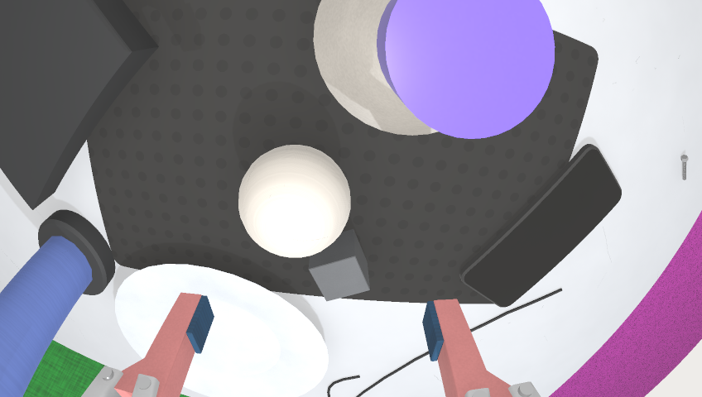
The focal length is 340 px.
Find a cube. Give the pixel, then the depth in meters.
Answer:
(340, 268), 0.223 meters

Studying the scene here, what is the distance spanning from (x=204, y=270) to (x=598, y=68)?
339mm

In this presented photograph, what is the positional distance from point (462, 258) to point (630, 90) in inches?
8.00

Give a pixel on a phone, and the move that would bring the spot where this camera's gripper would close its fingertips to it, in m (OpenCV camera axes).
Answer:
(545, 230), offset (0.173, -0.016, 0.128)

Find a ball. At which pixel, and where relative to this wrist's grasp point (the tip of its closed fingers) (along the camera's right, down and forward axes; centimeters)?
[294, 201], offset (-1.5, -4.0, 4.7)

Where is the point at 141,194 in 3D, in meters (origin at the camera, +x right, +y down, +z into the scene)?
(-0.163, -0.003, 0.230)

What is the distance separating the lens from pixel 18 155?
17.1 cm

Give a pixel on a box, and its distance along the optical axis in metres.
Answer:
(60,83), 0.152 metres

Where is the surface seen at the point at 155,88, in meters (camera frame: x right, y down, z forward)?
(-0.131, -0.074, 0.193)

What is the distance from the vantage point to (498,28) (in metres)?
0.046

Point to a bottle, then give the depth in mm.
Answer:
(435, 63), 48 mm

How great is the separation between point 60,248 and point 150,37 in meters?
0.195

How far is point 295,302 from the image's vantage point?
28.4 cm

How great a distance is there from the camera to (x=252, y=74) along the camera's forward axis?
0.193 m

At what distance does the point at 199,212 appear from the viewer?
0.238m

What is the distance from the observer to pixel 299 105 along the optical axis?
0.204 m

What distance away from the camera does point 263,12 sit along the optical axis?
17.6 cm

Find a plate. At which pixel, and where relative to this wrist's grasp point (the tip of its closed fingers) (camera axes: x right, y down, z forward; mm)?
(240, 335), offset (-95, 92, 181)

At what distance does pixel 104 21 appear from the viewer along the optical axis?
0.139 meters

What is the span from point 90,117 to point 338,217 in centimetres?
18.0

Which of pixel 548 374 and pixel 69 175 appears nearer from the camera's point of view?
pixel 69 175

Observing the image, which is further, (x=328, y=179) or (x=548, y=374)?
(x=548, y=374)

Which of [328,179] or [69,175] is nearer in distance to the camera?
[328,179]
